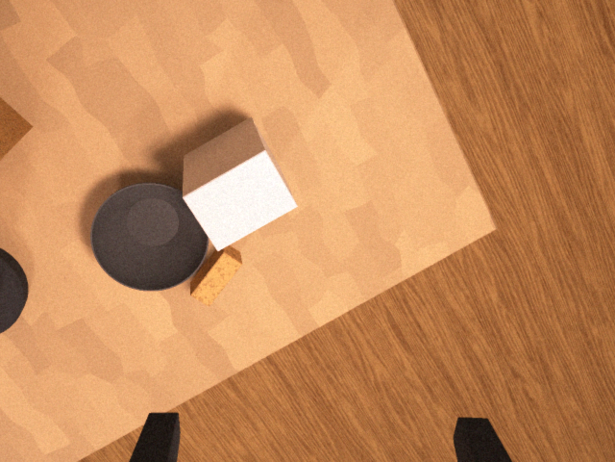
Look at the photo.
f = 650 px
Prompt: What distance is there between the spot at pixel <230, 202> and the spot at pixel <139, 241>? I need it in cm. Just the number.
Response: 15

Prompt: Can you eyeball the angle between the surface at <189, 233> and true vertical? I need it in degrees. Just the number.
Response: 42

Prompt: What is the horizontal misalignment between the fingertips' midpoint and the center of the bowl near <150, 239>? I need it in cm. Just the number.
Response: 13

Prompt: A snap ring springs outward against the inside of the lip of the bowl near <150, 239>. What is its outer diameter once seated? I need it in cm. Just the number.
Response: 10

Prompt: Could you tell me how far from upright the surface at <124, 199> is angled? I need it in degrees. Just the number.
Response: 40

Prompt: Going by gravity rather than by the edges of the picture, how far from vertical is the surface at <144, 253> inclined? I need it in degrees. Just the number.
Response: 46

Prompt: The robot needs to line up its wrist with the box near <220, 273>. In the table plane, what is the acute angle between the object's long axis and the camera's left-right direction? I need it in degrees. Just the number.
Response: 52

